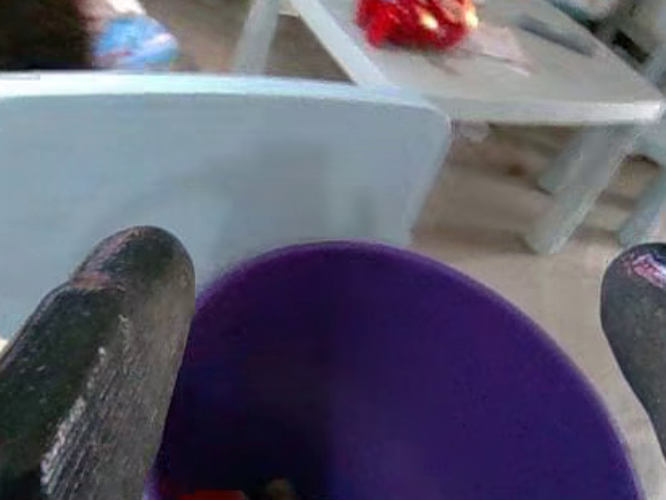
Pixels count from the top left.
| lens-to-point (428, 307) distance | 451 millimeters |
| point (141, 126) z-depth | 402 millimeters |
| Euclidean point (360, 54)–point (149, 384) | 895 millimeters |
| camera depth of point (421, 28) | 932 millimeters |
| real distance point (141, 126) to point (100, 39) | 740 millimeters |
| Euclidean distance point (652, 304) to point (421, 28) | 911 millimeters |
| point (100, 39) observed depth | 1044 millimeters |
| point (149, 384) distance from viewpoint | 82 millimeters |
